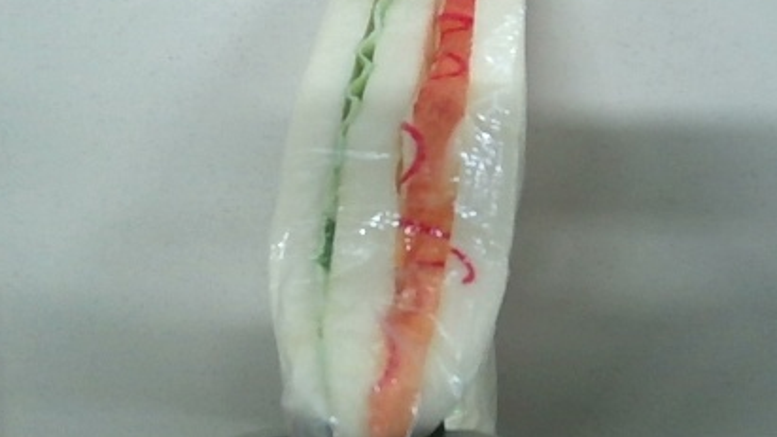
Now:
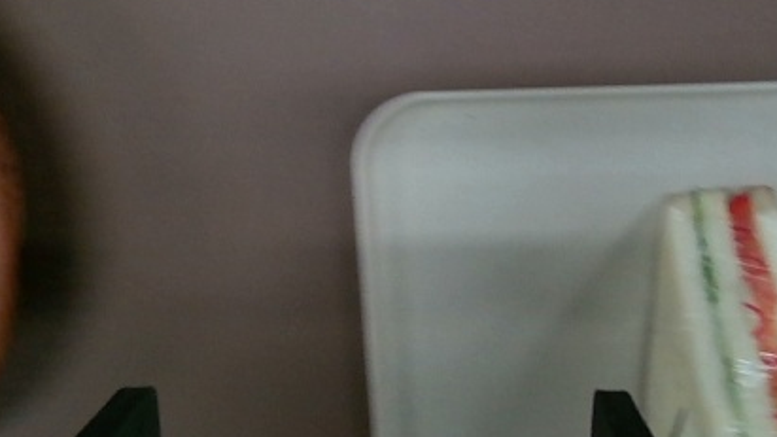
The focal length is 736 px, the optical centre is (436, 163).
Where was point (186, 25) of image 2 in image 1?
out of view
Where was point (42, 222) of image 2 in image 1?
out of view
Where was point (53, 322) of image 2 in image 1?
out of view
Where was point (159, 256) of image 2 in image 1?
out of view
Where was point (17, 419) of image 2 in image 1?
out of view
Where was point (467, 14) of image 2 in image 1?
out of view
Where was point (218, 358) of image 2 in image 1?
out of view
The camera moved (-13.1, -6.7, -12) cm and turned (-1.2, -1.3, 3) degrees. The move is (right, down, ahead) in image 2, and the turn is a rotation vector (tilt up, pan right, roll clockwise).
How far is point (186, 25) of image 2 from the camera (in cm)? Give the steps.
Match in image 1: out of view, so can't triangulate
Depth ≈ 33.4 cm
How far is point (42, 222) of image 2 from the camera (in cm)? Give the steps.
Match in image 1: out of view, so can't triangulate
Depth ≈ 36.1 cm
